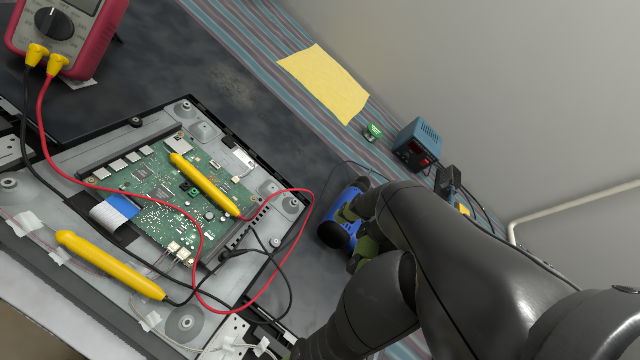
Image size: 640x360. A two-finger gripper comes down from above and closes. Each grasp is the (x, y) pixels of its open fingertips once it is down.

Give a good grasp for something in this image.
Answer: [[361, 126], [378, 144]]

